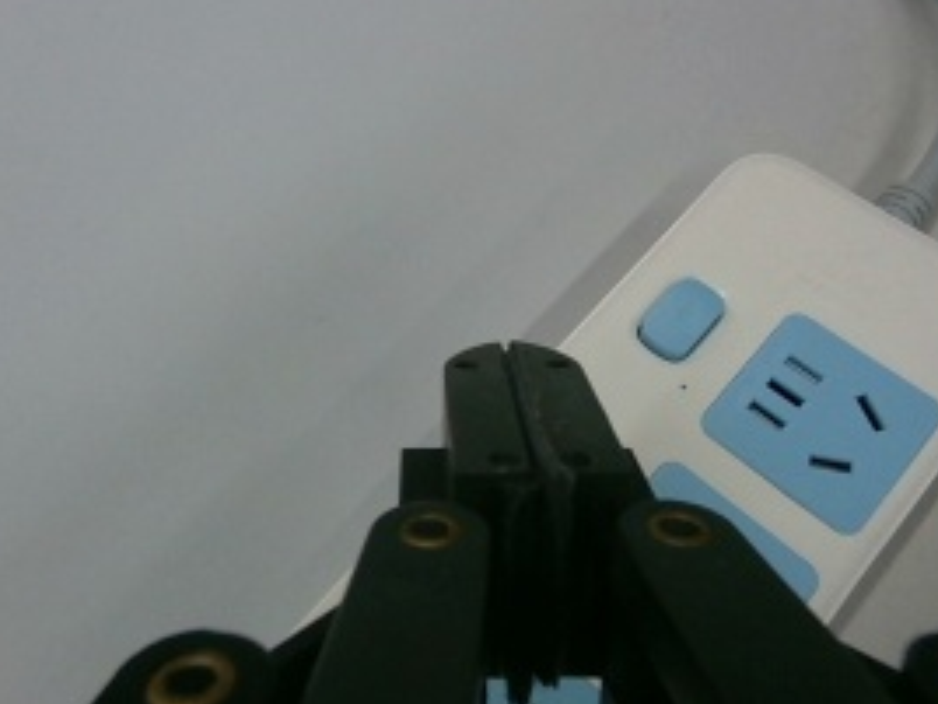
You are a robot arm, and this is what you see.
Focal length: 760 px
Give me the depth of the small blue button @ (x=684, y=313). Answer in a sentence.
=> The distance from the camera to the small blue button @ (x=684, y=313) is 161 millimetres.
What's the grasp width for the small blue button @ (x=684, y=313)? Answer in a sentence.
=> The real width of the small blue button @ (x=684, y=313) is roughly 12 millimetres.
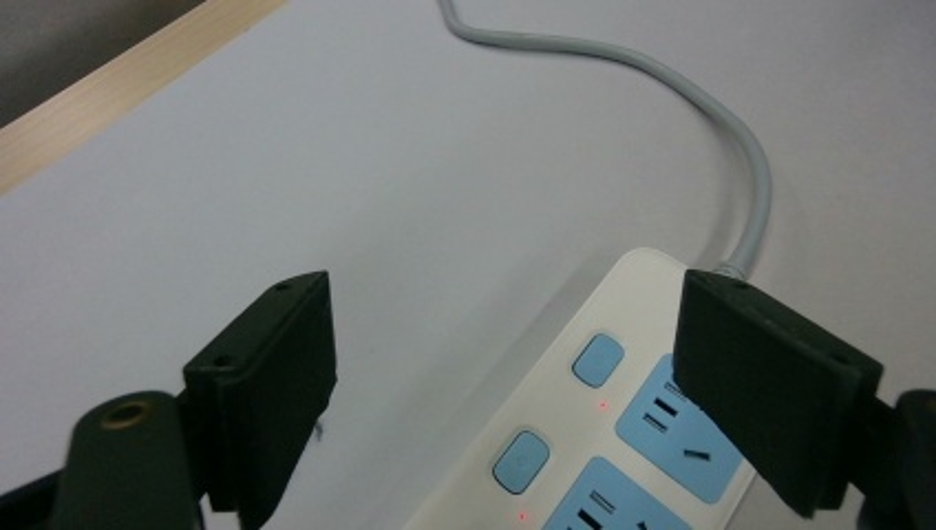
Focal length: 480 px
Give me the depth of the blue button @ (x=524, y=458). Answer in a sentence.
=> The distance from the camera to the blue button @ (x=524, y=458) is 150 millimetres.
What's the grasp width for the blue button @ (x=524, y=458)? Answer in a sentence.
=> The real width of the blue button @ (x=524, y=458) is roughly 11 millimetres.
